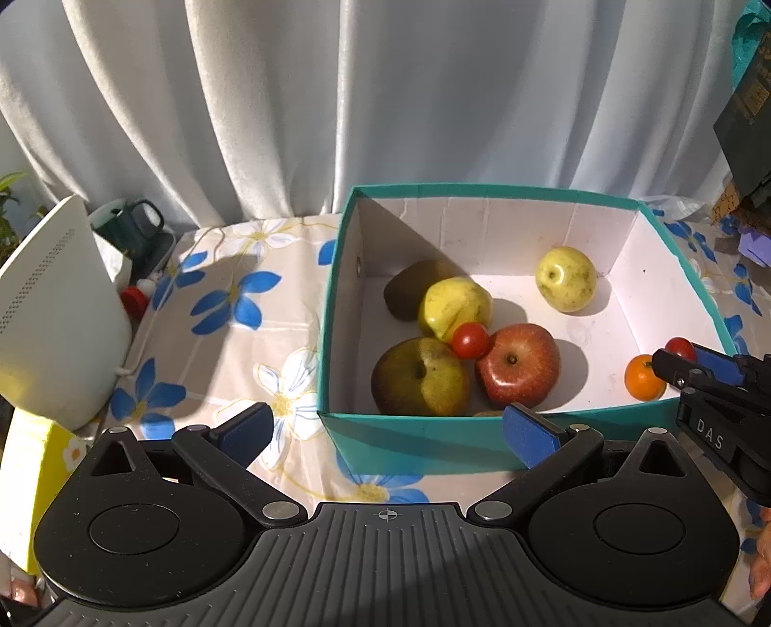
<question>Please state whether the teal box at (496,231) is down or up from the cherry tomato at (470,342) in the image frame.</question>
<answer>Up</answer>
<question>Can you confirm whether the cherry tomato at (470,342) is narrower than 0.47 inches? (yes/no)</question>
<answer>No</answer>
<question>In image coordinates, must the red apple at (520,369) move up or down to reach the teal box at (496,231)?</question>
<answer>Up</answer>
